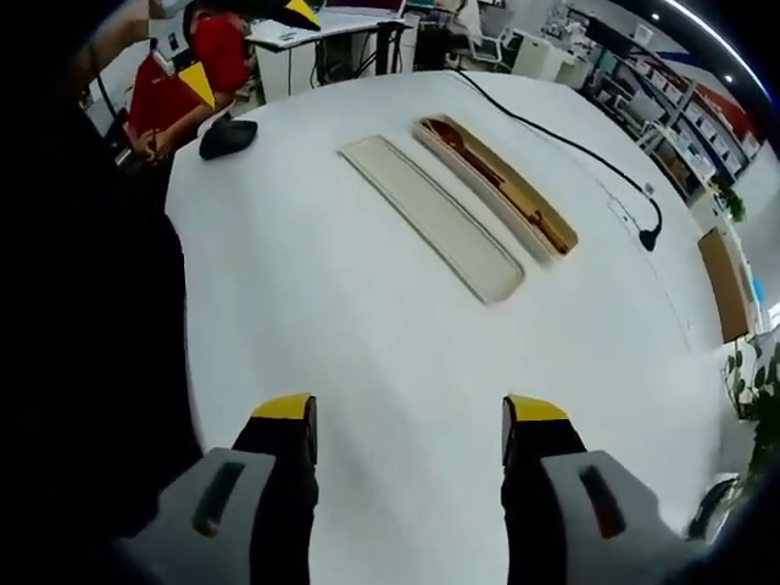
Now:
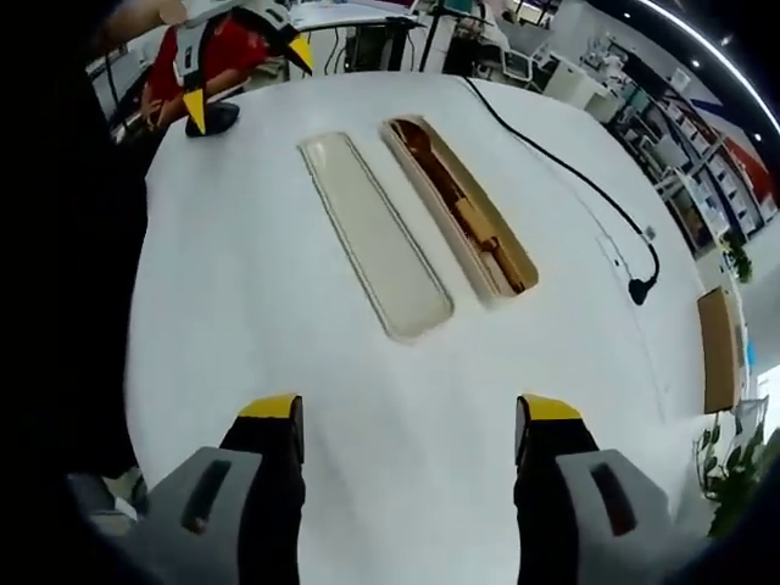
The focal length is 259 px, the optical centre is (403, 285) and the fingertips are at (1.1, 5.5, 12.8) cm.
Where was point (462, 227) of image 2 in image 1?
[514, 206]
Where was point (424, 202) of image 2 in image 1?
[473, 190]
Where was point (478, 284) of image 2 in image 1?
[537, 251]
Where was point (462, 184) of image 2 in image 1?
[498, 170]
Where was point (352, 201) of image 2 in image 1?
[414, 196]
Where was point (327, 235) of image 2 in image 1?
[400, 228]
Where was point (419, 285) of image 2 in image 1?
[494, 260]
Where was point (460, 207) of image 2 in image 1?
[504, 190]
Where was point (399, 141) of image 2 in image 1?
[435, 138]
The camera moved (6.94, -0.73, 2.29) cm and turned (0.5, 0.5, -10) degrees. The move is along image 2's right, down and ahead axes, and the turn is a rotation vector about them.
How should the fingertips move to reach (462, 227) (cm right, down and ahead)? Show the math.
In image 1: (514, 206)
Lens distortion: too large to triangulate
Depth ~ 21.6 cm
Right of the camera ~ 5.1 cm
Down from the camera ~ -5.0 cm
Offset = (right, down, depth) - fingertips = (5.1, -5.0, 21.6) - (1.1, 5.5, 12.8) = (4.0, -10.5, 8.8) cm
Between the fingers? no
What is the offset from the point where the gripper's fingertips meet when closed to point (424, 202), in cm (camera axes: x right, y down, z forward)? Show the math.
In image 1: (473, 190)
Lens distortion: too large to triangulate
Depth ~ 23.4 cm
Right of the camera ~ 2.0 cm
Down from the camera ~ -7.8 cm
Offset = (right, down, depth) - fingertips = (2.0, -7.8, 23.4) - (1.1, 5.5, 12.8) = (0.9, -13.3, 10.6) cm
Between the fingers? no
